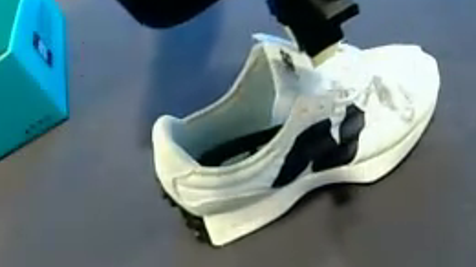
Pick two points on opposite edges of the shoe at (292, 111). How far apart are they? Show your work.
Actual span ~ 13.8 cm
Opposite edges: (261, 37), (324, 185)
Span in the image = sqrt((324 - 261)**2 + (185 - 37)**2) = 161 px
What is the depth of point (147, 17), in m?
0.17
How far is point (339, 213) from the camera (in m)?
0.33
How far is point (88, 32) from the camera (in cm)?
67.8
